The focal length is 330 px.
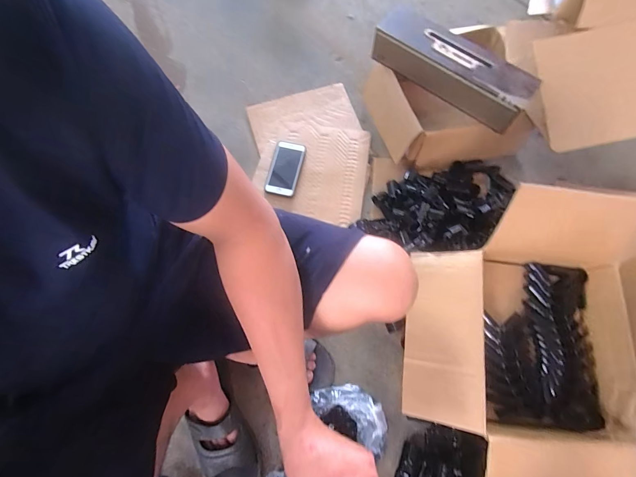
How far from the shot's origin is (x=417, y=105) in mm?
971

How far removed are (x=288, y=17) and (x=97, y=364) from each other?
1195 millimetres

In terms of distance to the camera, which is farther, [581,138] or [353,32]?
[353,32]

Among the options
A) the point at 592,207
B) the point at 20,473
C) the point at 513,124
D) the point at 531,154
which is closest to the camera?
the point at 20,473

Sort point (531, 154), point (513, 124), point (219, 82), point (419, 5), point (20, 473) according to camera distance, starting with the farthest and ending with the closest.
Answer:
point (419, 5)
point (219, 82)
point (531, 154)
point (513, 124)
point (20, 473)

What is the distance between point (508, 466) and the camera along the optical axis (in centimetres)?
51.7

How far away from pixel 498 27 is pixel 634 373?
882 mm

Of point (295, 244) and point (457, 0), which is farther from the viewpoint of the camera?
point (457, 0)

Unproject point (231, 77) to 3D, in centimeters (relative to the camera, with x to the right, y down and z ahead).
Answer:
(-28.2, -52.2, 105.9)

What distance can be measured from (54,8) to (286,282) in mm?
288

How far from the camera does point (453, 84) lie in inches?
29.36

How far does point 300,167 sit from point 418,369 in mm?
576

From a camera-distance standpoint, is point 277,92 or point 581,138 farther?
point 277,92

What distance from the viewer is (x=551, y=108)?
2.567 feet

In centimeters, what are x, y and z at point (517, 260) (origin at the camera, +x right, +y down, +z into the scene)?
(41.5, 4.6, 67.9)

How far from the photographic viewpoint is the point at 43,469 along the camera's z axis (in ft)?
1.298

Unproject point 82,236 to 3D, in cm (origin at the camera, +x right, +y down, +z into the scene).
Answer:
(-17.8, -0.2, 24.7)

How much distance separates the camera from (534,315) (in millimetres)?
660

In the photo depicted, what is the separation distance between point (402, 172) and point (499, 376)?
524 millimetres

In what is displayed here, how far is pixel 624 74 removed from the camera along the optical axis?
2.573ft

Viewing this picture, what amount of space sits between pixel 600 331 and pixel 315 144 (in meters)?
0.771

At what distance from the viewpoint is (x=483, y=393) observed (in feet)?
1.781

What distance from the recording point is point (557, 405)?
2.017ft
